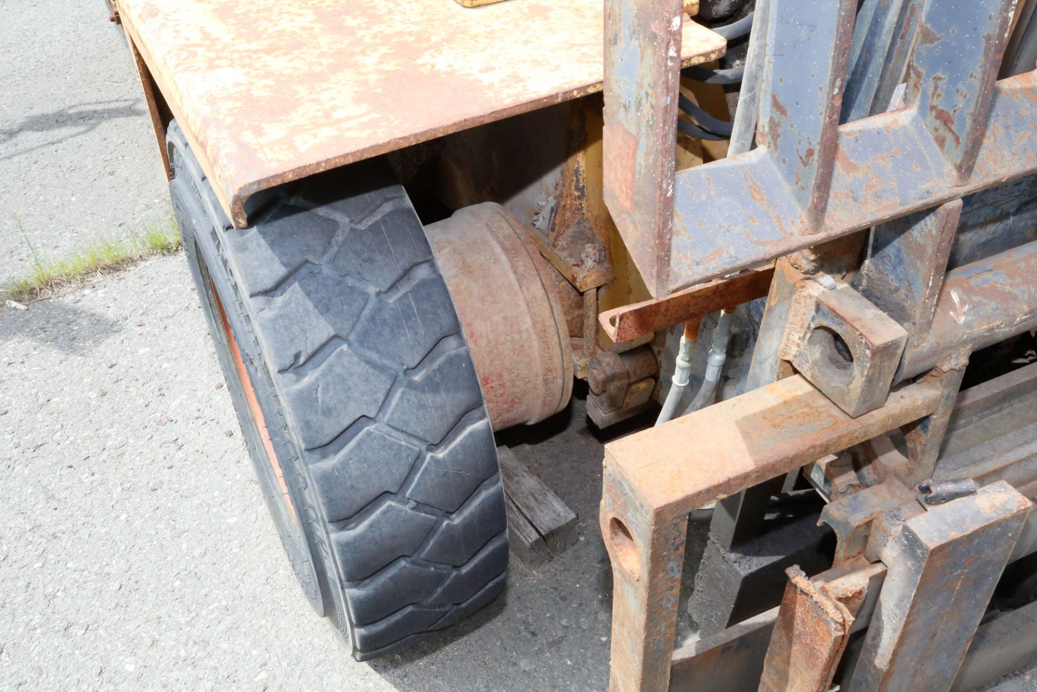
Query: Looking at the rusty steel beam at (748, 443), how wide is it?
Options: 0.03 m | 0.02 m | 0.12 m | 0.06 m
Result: 0.12 m
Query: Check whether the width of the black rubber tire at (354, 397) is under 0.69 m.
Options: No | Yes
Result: Yes
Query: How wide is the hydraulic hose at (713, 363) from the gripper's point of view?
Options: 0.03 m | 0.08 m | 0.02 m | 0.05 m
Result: 0.03 m
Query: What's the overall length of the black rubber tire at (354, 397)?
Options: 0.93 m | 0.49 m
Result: 0.93 m
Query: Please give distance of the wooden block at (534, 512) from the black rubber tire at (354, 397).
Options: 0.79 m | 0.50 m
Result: 0.79 m
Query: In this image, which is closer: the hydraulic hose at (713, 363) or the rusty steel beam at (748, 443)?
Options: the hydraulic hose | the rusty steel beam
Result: the rusty steel beam
